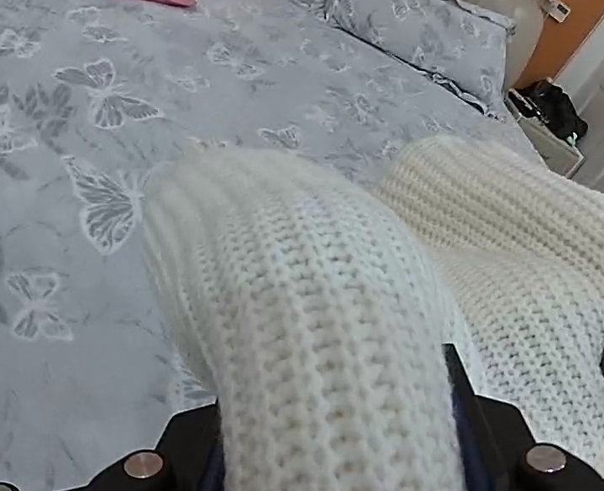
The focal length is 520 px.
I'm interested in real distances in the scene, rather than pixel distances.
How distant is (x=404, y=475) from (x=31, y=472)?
301mm

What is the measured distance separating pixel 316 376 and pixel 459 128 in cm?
129.2

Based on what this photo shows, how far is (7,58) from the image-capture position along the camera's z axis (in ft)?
1.823

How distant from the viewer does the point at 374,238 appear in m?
0.125

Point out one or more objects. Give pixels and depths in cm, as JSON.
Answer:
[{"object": "white knit sweater", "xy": [345, 356], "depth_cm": 9.7}]

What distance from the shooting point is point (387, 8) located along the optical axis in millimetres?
1396

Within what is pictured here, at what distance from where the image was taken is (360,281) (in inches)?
4.37

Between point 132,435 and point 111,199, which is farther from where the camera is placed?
point 111,199

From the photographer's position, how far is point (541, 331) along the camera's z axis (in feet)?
0.520

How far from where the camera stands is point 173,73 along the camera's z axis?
2.427 ft

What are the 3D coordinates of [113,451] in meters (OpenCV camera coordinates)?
(-0.133, 0.143, 0.326)

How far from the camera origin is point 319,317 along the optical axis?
0.339ft

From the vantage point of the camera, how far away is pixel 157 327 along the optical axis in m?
0.424

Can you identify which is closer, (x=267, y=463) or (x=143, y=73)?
(x=267, y=463)

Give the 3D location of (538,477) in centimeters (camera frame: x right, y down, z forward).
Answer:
(3.8, 3.8, 7.3)

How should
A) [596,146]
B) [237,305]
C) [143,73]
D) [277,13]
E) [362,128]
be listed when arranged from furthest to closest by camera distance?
[596,146] > [277,13] > [362,128] > [143,73] > [237,305]

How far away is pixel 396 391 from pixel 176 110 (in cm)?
64.5

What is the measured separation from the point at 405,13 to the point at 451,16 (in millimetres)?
207
